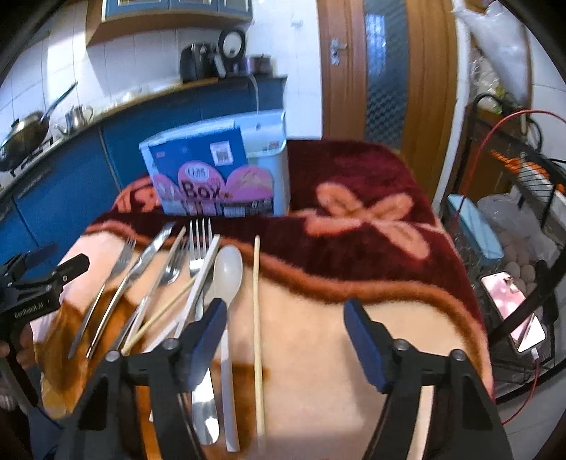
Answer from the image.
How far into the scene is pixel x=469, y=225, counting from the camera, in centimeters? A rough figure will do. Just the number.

30

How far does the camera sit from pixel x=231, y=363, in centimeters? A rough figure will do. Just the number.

13

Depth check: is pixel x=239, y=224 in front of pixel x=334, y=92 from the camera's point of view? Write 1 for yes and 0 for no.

1

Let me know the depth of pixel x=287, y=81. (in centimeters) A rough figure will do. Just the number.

120

